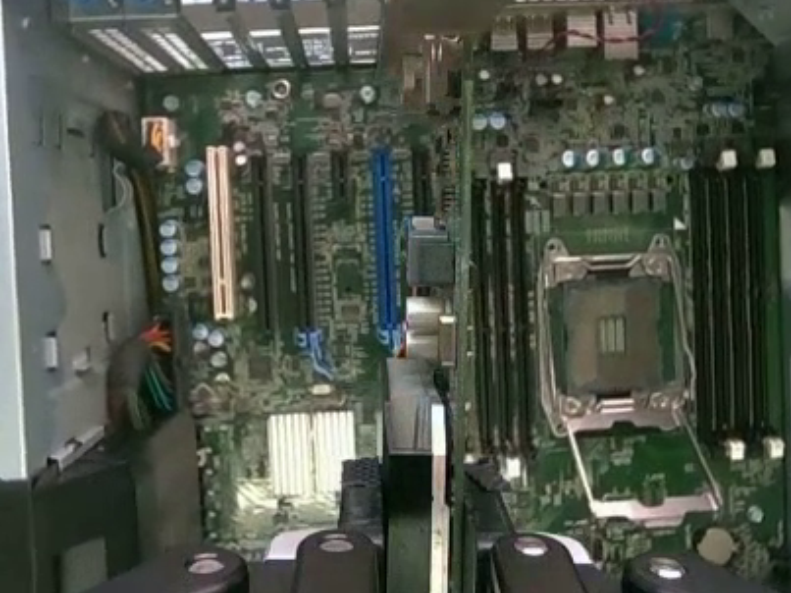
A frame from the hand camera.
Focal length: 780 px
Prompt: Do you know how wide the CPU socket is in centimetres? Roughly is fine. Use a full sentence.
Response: A gripper closing on the CPU socket needs an opening of about 8 cm.

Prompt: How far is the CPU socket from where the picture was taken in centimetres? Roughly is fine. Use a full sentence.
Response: The CPU socket sits 40 cm from the camera.

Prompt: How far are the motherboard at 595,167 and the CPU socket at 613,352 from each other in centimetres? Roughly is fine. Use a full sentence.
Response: The distance from the motherboard at 595,167 to the CPU socket at 613,352 is 10 cm.

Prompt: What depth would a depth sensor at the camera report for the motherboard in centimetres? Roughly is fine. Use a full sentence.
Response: The image puts the motherboard at a depth of 40 cm.

